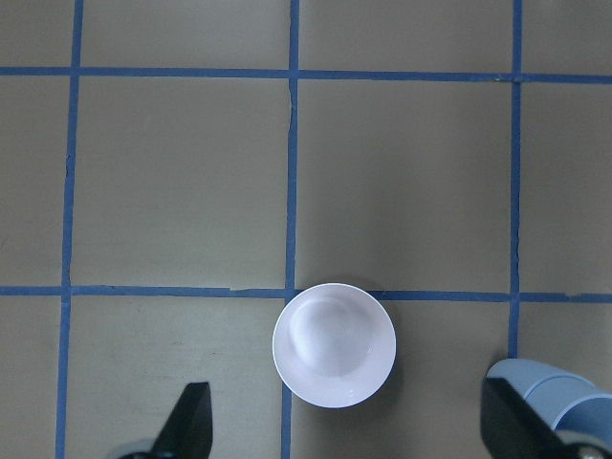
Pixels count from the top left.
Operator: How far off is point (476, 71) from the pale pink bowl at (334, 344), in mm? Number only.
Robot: 334
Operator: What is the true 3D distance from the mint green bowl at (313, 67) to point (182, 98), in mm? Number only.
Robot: Can't see any mint green bowl
